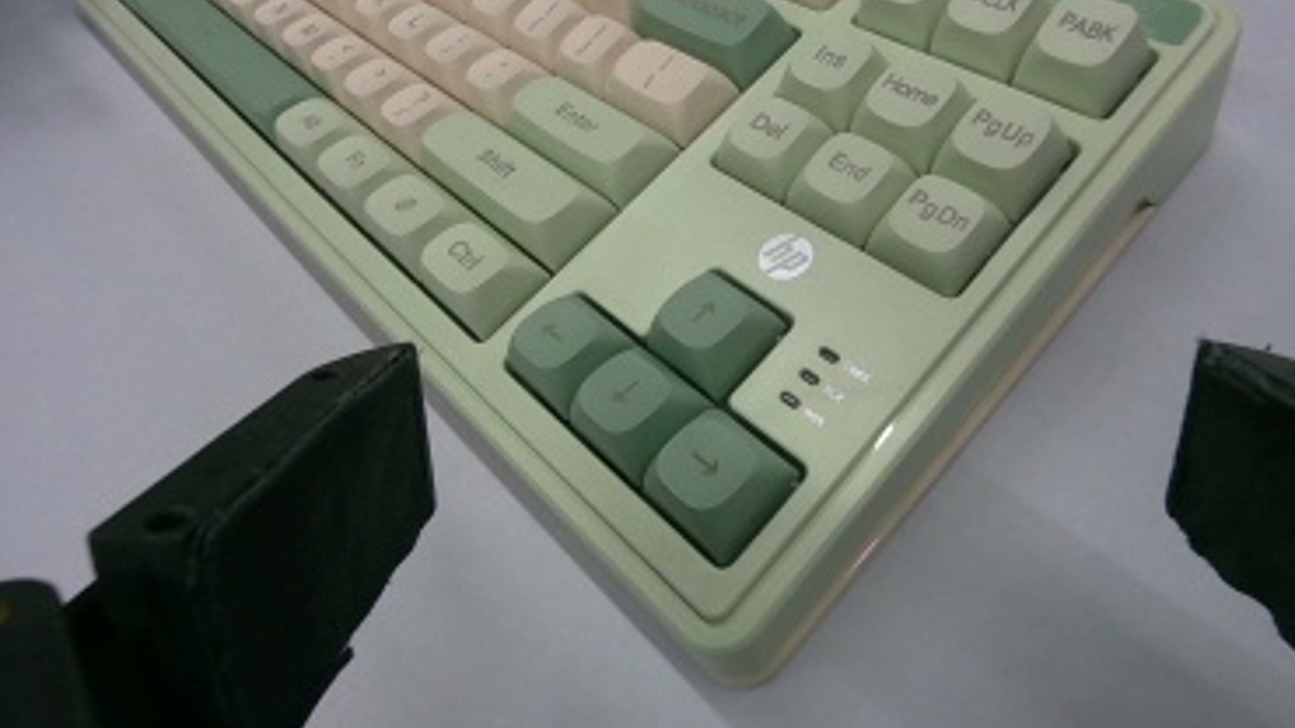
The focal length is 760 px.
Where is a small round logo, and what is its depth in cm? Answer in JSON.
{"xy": [785, 257], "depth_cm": 13.4}
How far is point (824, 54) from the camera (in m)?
0.151
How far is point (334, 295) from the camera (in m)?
0.182
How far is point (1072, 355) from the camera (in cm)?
14.4
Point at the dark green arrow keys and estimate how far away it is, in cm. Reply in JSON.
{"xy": [663, 386], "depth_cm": 12.0}
